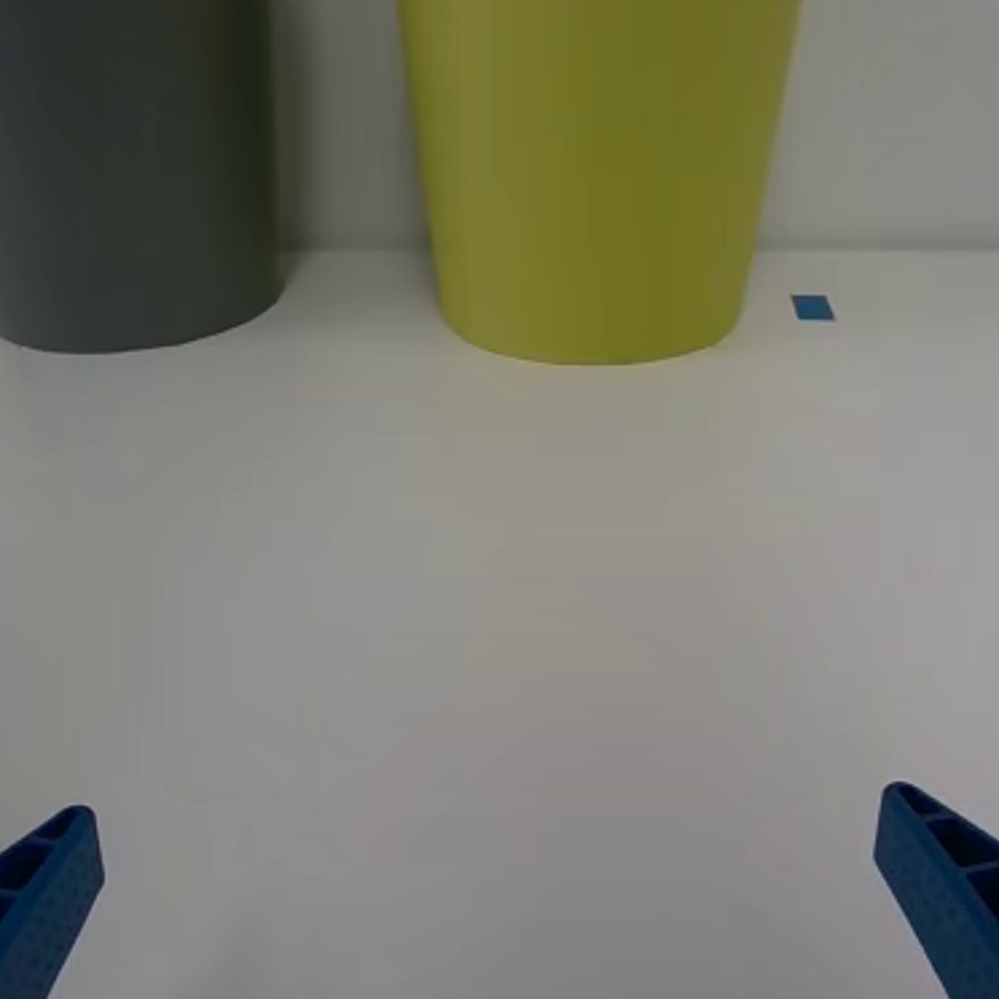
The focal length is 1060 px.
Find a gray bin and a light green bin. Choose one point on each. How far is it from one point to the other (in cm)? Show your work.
Gray bin: pixel (106, 63), depth ≈ 45.1 cm
Light green bin: pixel (602, 63), depth ≈ 41.7 cm
Gap in the image plane ≈ 21.1 cm
Depth gap = 45.1 - 41.7 = 3.4 cm
Total distance = sqrt(gap in the image plane^2 + depth gap^2) = sqrt(21.1^2 + 3.4^2) = 21.4 cm
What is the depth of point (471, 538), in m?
0.37
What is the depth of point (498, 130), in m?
0.45
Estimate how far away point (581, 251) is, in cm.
46.4
